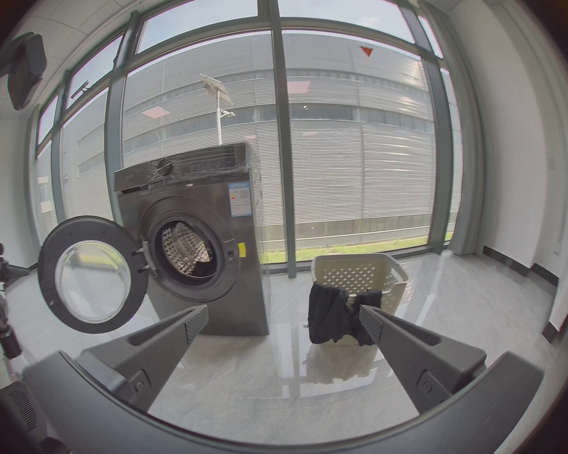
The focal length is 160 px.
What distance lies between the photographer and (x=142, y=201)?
49.2 centimetres

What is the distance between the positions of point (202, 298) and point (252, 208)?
0.46 m

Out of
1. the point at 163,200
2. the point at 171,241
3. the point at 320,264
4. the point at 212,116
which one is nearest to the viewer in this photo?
the point at 163,200

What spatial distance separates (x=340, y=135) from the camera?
105.3 cm

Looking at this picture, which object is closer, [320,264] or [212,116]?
[320,264]

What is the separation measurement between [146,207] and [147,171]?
0.443 feet

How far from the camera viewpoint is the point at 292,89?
921mm

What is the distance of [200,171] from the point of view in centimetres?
47.2

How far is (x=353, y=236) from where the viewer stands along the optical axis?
130.9 cm

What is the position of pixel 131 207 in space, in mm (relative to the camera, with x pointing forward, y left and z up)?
(495, 606, 78)

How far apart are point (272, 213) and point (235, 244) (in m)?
0.64

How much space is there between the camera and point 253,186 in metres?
0.54

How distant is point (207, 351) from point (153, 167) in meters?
0.83

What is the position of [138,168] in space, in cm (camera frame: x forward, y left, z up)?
(45.9, 54.8, 22.2)

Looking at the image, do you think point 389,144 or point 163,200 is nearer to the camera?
point 163,200

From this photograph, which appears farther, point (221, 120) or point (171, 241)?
point (221, 120)

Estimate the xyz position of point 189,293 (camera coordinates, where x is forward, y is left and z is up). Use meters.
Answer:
(0.615, 0.411, -0.291)

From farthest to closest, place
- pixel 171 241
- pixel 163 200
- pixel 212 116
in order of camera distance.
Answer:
pixel 212 116, pixel 171 241, pixel 163 200

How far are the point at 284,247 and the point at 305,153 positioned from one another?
72.4 cm

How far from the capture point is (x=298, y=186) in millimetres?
1152

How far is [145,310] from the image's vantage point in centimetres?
79.2

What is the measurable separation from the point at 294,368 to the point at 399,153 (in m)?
1.61

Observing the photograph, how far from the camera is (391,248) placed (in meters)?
1.38
